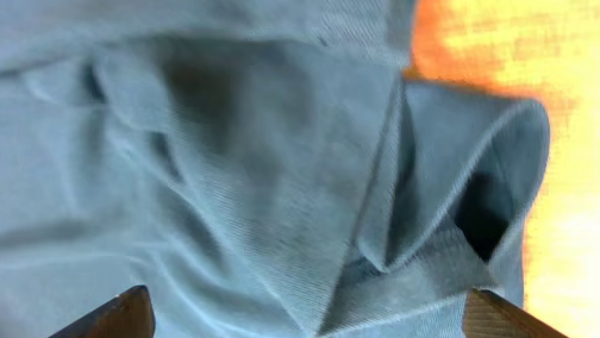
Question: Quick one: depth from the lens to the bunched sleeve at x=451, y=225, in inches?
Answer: 6in

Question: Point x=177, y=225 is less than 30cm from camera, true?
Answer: yep

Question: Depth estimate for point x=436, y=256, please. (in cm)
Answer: 15cm

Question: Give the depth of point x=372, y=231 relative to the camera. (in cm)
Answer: 15cm

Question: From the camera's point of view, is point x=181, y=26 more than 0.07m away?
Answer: yep

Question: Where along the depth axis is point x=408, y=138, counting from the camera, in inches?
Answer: 6in

